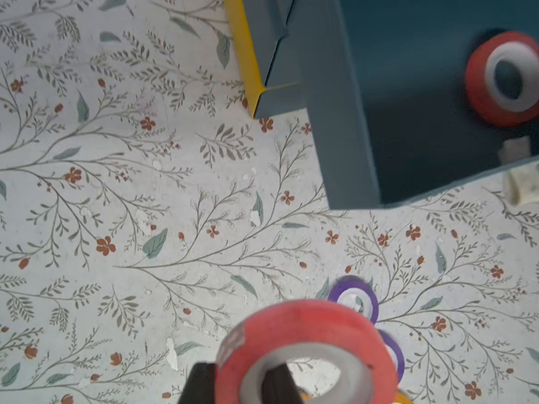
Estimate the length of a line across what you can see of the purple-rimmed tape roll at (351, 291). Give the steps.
Physical span ~ 5.0 cm
Edges: (335, 284), (378, 307)
Span in pixels = sqrt((378 - 335)**2 + (307 - 284)**2) = 49 px
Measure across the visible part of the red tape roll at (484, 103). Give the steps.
Physical span ~ 5.1 cm
Edges: (488, 40), (528, 120)
Span in pixels = sqrt((528 - 488)**2 + (120 - 40)**2) = 89 px
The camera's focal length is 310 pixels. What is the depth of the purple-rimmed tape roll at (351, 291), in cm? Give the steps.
Depth = focal length * physical span / span in pixels = 310 * 5.0 / 49 = 31.6 cm
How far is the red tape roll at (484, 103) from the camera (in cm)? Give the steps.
Depth = focal length * physical span / span in pixels = 310 * 5.1 / 89 = 17.8 cm
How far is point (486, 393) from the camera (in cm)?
32.3
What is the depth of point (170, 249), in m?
0.312
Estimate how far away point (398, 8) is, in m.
0.175
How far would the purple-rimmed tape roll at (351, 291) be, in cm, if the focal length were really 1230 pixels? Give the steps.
Depth = focal length * physical span / span in pixels = 1230 * 5.0 / 49 = 125.5 cm
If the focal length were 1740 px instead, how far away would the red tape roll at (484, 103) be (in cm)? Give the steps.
Depth = focal length * physical span / span in pixels = 1740 * 5.1 / 89 = 99.7 cm
